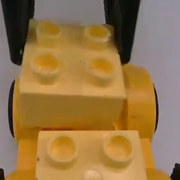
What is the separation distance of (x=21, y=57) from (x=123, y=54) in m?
0.036

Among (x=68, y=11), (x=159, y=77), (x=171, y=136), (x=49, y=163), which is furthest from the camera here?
(x=68, y=11)

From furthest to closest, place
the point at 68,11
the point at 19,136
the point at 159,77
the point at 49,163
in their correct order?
1. the point at 68,11
2. the point at 159,77
3. the point at 19,136
4. the point at 49,163

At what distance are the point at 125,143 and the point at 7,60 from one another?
9.8cm

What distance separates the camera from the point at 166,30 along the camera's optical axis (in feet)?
0.571

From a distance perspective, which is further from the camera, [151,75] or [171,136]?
[151,75]

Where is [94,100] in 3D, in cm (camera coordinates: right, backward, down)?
(0.1, -7.9, 0.3)

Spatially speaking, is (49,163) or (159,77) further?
(159,77)

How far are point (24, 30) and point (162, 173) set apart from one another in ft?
0.215

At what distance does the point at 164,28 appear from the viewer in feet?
0.573

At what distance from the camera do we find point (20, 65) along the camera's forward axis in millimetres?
93

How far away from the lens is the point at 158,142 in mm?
124

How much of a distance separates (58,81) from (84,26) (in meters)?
0.025

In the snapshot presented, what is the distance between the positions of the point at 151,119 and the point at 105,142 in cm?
3.1

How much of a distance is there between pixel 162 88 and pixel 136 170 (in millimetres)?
78

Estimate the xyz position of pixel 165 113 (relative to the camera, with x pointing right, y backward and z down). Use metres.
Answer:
(0.039, -0.133, 0.012)

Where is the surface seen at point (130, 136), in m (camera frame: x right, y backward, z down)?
(0.013, -0.079, 0.014)

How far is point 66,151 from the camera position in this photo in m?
0.075

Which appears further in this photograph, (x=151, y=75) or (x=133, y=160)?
(x=151, y=75)

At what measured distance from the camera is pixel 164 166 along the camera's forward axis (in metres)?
0.116

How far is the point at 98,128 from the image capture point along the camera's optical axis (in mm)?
88

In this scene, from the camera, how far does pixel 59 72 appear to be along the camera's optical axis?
79mm

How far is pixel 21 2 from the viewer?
81mm
